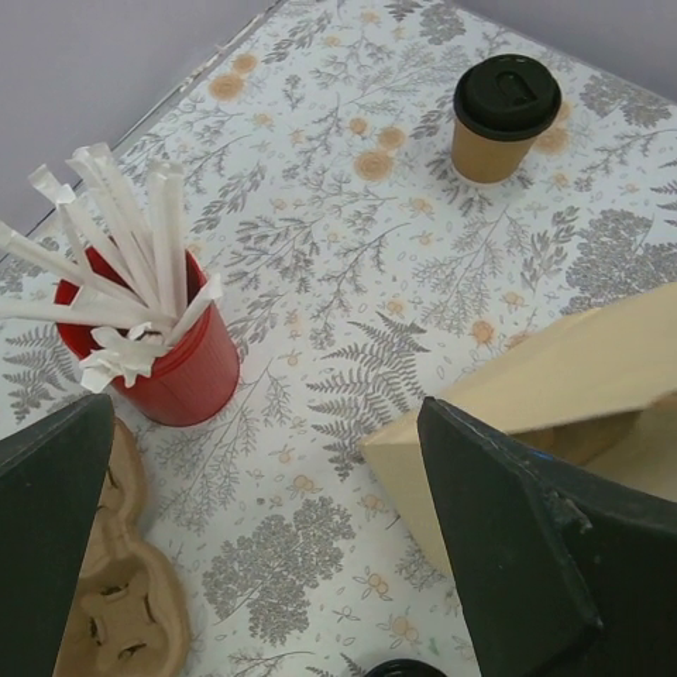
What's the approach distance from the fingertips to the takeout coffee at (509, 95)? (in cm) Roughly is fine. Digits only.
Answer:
38
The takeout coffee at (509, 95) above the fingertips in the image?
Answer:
yes
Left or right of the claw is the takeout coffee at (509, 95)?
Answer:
right
